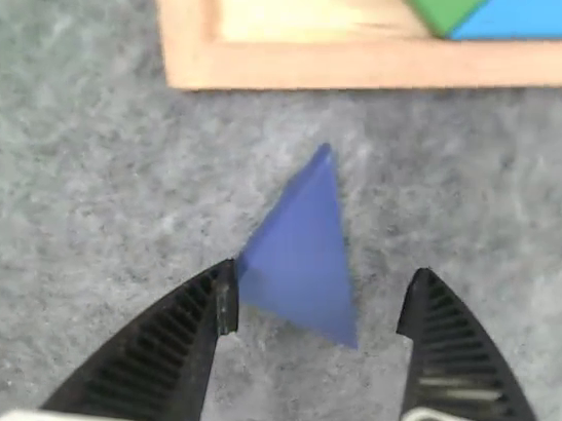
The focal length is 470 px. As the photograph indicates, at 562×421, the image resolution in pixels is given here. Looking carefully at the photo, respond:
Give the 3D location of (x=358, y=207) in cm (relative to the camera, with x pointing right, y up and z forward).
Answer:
(2.2, 0.1, 13.3)

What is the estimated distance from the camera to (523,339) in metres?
0.165

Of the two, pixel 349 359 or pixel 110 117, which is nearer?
pixel 110 117

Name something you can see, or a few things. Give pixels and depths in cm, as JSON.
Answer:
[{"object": "dark blue triangle", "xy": [300, 255], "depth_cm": 12.2}]

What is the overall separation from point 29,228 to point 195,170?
0.048m

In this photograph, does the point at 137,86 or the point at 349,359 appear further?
the point at 349,359

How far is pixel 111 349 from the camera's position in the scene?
9.1cm

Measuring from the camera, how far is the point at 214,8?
3.92 inches

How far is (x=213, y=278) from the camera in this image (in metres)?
0.118

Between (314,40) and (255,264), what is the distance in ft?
0.187

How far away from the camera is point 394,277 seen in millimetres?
146

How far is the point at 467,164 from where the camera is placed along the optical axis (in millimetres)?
131

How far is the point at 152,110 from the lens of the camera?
0.370 feet

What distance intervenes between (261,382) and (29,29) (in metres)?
0.127

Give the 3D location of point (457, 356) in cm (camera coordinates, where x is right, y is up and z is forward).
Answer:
(3.4, -2.8, 9.3)

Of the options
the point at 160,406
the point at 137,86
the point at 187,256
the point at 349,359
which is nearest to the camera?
the point at 160,406

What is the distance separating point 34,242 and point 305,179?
7.6 cm

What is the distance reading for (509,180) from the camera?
0.135 meters
